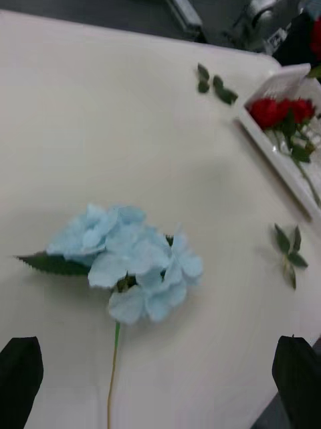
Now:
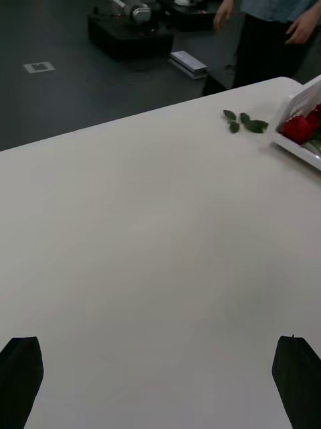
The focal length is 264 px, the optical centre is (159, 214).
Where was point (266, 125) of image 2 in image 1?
[236, 96]
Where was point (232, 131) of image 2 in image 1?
[199, 91]
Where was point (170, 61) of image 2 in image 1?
[168, 3]
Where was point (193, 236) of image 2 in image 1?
[113, 191]
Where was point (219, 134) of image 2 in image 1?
[185, 88]
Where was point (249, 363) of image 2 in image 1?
[129, 347]
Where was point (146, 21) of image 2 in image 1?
out of view
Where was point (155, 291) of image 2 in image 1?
[42, 242]
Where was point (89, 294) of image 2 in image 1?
out of view
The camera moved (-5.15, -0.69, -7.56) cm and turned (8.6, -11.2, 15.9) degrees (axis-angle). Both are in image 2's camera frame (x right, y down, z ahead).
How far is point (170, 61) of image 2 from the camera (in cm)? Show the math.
In image 1: (168, 3)
Lens distortion: too large to triangulate
Depth by eye ≈ 277.6 cm
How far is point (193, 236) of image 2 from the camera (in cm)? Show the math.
In image 1: (113, 191)
Lens distortion: small
Corrected for the turn = (113, 191) rotated by (-8.6, 11.2, -15.9) degrees = (165, 237)
Parallax in x = 165 - 193 = -28 px
Pixels from centre = 165 - 159 = 6 px
Depth = (focal length · move right - pixels from centre · move ahead) / parallax = (264 · (-5.15) - 6 · (-7.56)) / (-28) = (-1359.6 - (-45.36)) / (-28) = -1314.24 / (-28) = 46.9 cm
